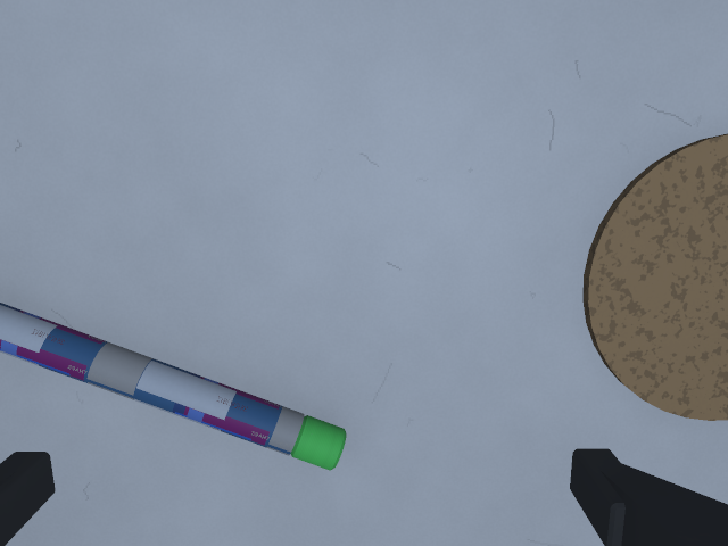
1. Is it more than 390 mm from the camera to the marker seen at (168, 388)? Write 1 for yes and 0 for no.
0
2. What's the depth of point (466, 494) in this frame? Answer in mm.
roughly 177 mm
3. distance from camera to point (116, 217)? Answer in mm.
roughly 158 mm
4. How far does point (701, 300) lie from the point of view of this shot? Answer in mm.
roughly 162 mm
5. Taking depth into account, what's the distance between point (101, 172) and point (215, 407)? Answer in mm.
roughly 77 mm
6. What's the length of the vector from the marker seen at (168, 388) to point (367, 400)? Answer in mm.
roughly 61 mm
